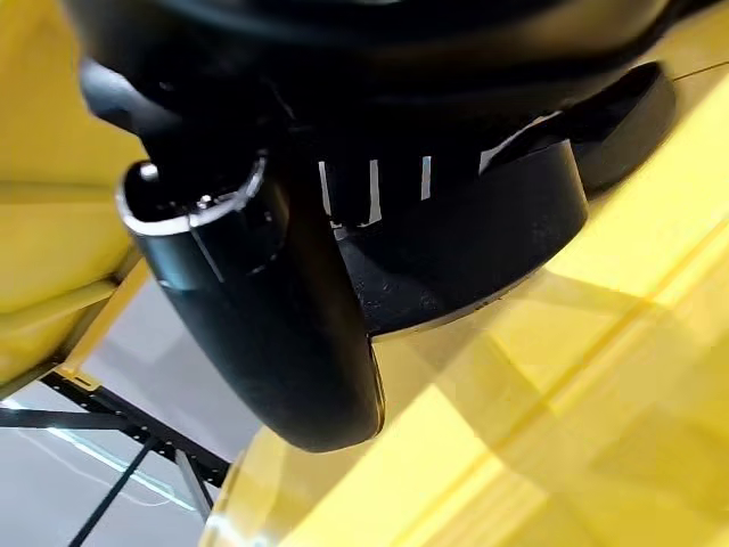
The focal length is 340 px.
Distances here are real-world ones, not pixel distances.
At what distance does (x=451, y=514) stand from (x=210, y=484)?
68.0 cm

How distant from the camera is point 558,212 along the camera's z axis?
97mm

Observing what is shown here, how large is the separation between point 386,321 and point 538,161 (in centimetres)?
6.0

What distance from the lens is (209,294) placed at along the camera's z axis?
0.218ft

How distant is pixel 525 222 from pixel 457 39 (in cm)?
5.4

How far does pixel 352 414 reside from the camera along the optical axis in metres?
0.090

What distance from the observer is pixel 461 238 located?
0.288 ft

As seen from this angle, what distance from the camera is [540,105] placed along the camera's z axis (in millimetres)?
62

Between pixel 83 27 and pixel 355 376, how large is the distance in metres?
0.079

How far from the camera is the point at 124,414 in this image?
2.340 feet

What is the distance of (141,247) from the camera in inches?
2.53

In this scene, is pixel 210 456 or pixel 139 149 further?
pixel 210 456

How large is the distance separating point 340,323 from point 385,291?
0.056 ft

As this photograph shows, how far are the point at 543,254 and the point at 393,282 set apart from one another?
0.042 metres

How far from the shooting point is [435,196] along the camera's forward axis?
0.086 metres

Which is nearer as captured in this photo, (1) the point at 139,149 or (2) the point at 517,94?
(2) the point at 517,94

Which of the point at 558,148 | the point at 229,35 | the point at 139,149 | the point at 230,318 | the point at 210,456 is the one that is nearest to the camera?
the point at 229,35

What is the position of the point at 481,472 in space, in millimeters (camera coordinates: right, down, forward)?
(83, 132, 241)

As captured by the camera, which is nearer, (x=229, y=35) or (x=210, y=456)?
(x=229, y=35)

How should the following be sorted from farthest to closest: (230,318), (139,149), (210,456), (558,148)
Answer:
1. (210,456)
2. (139,149)
3. (558,148)
4. (230,318)

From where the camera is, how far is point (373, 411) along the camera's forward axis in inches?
3.74

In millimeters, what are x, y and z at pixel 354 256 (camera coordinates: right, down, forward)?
(-2, -7, 89)

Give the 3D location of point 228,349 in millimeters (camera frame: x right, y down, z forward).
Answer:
(-29, 14, 74)
